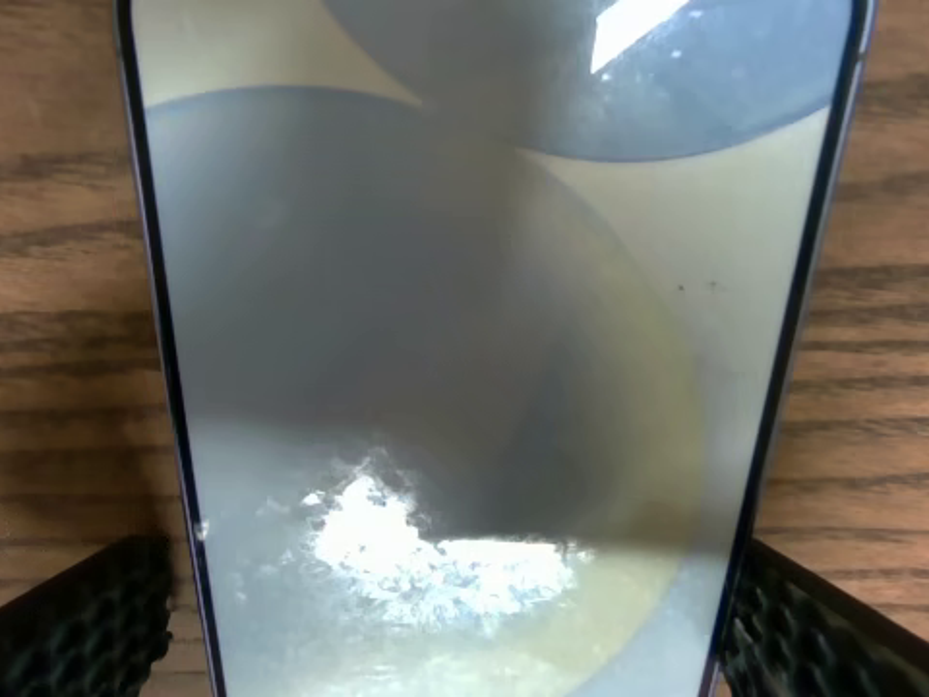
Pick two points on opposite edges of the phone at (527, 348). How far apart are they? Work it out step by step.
Actual size ≈ 8.0 cm
Endpoints: (161, 348), (792, 348)
Size in pixels = 792 - 161 = 631 px
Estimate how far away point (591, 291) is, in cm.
7.4
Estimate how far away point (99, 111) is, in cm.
7.3
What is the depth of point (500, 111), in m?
0.067
